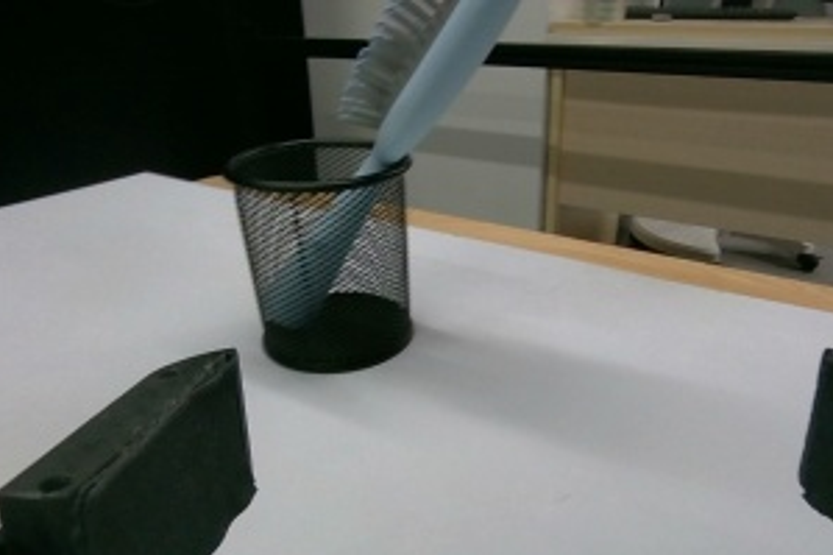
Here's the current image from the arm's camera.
Confirm or deny: the cup located at column 321, row 213 is wider than 3.8cm. Answer: Yes.
What does the cup located at column 321, row 213 measure lengthwise? Answer: 12.4cm.
Need depth of the cup located at column 321, row 213 from the camera. Answer: 27.0cm.
